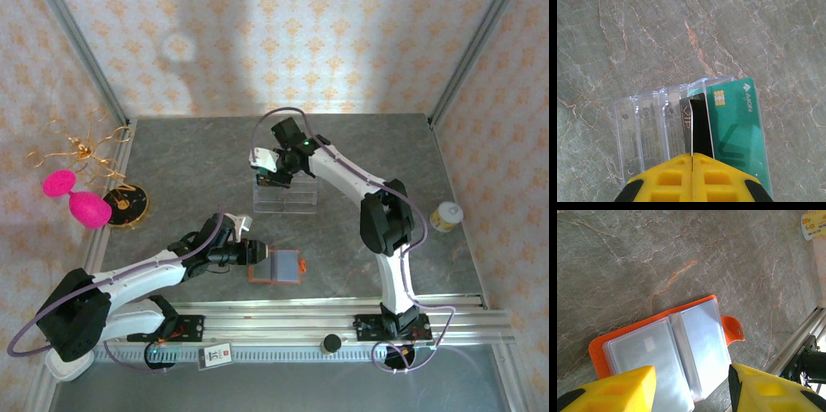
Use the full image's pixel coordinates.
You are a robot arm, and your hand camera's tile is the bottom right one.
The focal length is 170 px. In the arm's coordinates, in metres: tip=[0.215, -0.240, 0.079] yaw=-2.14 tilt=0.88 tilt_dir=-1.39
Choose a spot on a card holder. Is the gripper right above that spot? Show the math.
Card holder: pixel (696, 336)
Where the gripper would land: (649, 360)
Offset right in the image ≈ 0.052 m
Offset up in the image ≈ 0.018 m
Image right, in the arm's axes = (cos(yaw), sin(yaw)) = (cos(-2.14), sin(-2.14)) = (-0.539, -0.842)
Image up, in the arm's axes = (-sin(yaw), cos(yaw)) = (0.842, -0.539)
Move = offset right * image right + offset up * image up = 0.052 * (-0.539, -0.842) + 0.018 * (0.842, -0.539) = (-0.013, -0.053) m
New position = tip + move = (0.215, -0.240) + (-0.013, -0.053) = (0.202, -0.293) m
Distance to move = sqrt((-0.013)^2 + (-0.053)^2) = 0.055 m
Lined up (within 0.02 m)? 0.055 >= 0.02, so no
